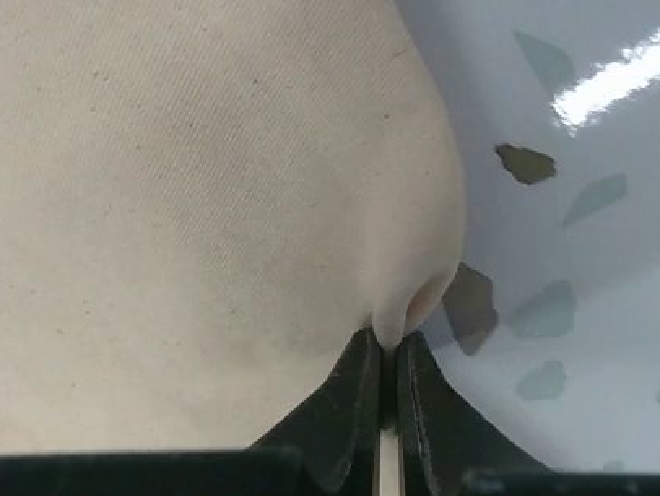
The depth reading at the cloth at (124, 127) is 0.13m.
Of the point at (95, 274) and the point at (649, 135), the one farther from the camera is the point at (95, 274).
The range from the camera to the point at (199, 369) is 0.16m.
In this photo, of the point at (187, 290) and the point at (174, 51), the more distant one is the point at (187, 290).
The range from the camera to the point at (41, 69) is 0.12m.
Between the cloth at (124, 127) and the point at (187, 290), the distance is 0.04m.
